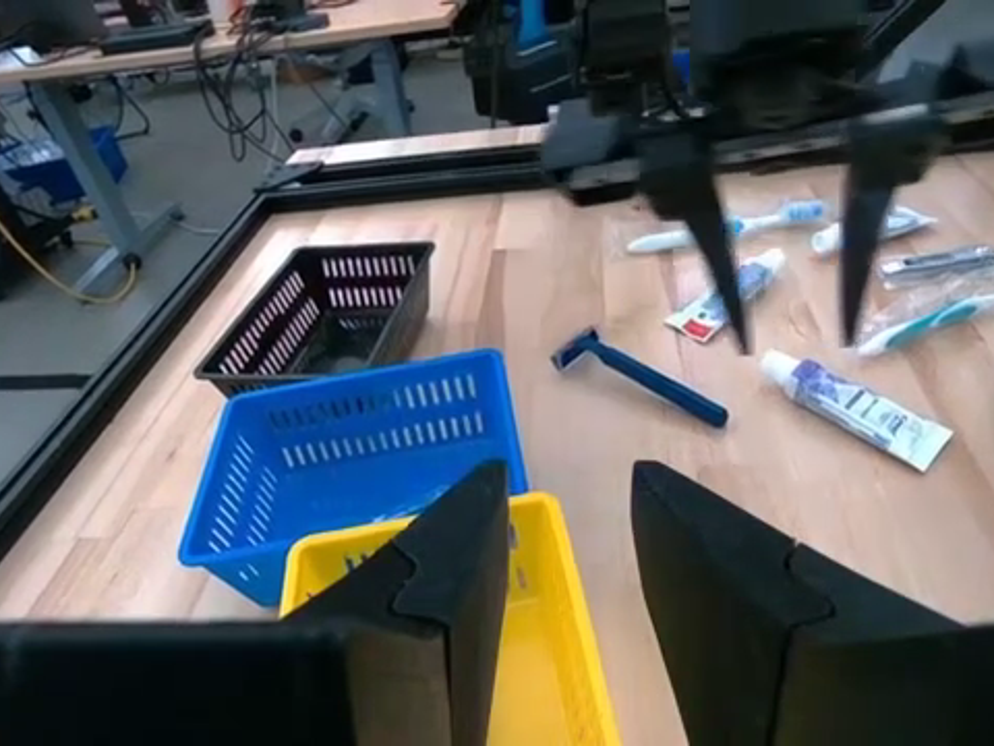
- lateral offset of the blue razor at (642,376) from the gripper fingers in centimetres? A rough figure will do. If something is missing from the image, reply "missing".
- 7 centimeters to the right.
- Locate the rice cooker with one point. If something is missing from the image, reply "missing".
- missing
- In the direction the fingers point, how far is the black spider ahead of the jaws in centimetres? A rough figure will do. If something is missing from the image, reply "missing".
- missing
